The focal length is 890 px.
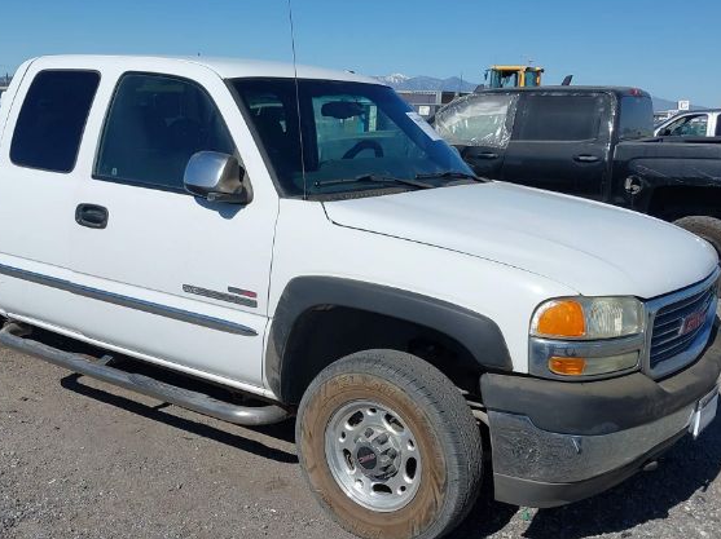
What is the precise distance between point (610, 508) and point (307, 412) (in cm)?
153

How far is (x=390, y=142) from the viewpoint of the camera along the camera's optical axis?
475cm

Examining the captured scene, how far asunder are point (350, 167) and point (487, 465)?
1.57 metres

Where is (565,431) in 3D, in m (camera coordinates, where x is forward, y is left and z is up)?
(3.30, -0.74, -0.59)

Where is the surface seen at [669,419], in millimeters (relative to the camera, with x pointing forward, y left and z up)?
(3621, -1220, -595)

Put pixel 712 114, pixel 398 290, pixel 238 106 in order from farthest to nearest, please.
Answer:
pixel 712 114
pixel 238 106
pixel 398 290

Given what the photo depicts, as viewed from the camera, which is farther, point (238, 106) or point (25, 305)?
point (25, 305)

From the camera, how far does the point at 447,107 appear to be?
10.6 meters

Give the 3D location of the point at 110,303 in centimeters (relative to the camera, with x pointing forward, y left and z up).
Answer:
(447, 127, -17)

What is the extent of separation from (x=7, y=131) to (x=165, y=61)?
1128 millimetres

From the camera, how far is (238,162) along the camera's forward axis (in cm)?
402

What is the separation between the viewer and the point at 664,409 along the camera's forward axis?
3.55m

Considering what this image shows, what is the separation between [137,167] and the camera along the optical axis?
440 centimetres

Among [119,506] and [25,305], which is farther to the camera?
[25,305]

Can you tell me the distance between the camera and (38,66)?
497 cm

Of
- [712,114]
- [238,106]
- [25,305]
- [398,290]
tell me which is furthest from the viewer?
[712,114]

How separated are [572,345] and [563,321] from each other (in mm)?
99

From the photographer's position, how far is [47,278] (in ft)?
15.4

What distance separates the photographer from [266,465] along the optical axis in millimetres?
4532

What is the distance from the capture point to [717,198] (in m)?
9.06

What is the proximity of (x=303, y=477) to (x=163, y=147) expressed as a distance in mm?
1733

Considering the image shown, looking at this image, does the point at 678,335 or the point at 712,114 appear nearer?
the point at 678,335

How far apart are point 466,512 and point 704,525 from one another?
1267 millimetres
